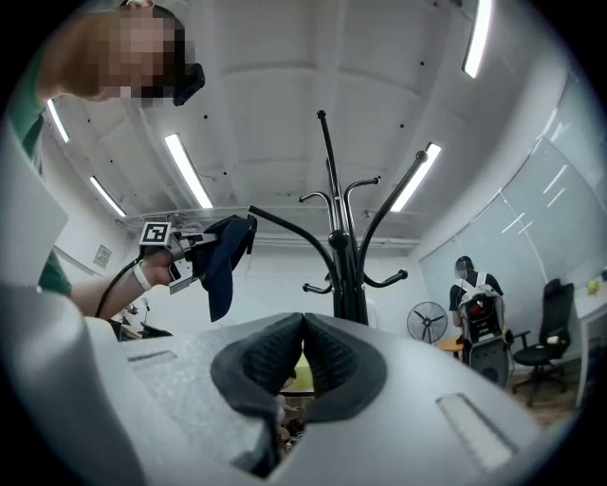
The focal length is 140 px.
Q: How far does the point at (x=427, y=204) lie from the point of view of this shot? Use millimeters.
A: Estimated at 2586 mm.
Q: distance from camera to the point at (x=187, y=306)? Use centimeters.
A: The camera is 234.9 cm from the point at (x=187, y=306).
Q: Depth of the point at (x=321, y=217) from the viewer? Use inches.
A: Close to 136.0 in.
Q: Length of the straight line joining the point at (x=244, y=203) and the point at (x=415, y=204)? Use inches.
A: Close to 159.9 in.
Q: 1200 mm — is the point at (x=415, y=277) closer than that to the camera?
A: No.
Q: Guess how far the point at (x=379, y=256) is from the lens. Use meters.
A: Roughly 3.164 m from the viewpoint.
